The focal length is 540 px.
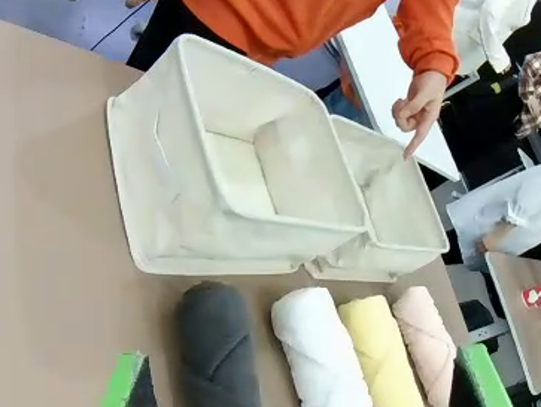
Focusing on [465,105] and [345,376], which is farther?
[465,105]

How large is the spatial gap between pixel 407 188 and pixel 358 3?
13.77 inches

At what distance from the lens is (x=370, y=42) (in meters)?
1.60

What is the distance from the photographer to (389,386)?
2.315 ft

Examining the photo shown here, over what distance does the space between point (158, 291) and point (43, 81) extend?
0.868 feet

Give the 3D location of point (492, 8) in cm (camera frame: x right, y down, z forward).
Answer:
(92.9, -83.1, 204.8)

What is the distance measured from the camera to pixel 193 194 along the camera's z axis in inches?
19.85

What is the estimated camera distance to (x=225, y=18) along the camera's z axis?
0.87 m

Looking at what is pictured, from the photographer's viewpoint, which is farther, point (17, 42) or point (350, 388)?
point (350, 388)

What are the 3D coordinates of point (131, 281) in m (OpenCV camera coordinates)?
(-0.142, 0.078, 0.535)

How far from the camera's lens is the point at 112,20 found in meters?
2.16

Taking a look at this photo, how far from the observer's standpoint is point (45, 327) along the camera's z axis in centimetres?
43.6

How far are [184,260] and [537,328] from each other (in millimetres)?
2037

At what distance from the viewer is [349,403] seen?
595 millimetres

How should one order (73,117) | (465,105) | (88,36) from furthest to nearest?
(465,105), (88,36), (73,117)

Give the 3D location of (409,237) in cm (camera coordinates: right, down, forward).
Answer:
(25.4, 6.3, 96.7)

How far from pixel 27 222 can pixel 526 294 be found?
2.15m

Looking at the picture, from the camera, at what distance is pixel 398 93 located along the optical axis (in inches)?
62.54

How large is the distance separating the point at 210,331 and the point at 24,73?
340 mm

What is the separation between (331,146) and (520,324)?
5.243 ft

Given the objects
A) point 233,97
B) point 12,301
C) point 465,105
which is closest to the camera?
point 12,301

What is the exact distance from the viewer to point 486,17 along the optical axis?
6.817 ft

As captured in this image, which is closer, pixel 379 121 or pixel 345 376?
pixel 345 376
